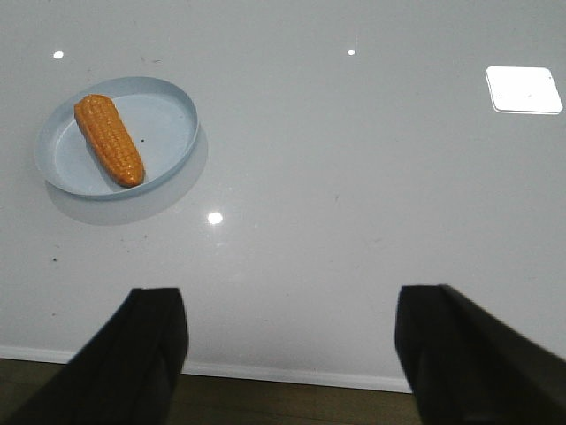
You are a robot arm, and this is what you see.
(1) What is the distance between the camera and point (x=276, y=115)? (Unit: inches) Number only.
Solution: 20.8
(2) How much farther off is point (x=363, y=31) than point (x=82, y=185)? (Unit: inches) Number only.
Solution: 5.3
(3) Does point (x=286, y=103) appear closer to the camera than point (x=63, y=326) in this picture? True or false?
Solution: false
